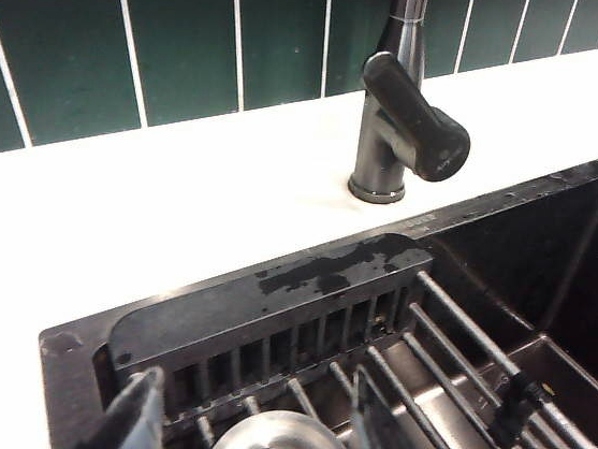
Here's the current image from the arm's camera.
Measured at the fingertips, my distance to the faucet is 24 centimeters.
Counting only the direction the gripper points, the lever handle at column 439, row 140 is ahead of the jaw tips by 22 centimeters.
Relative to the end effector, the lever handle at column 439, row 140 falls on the right.
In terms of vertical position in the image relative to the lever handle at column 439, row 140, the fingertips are further down.
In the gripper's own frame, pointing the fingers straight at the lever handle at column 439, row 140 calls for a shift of 9 centimeters right and 4 centimeters down.
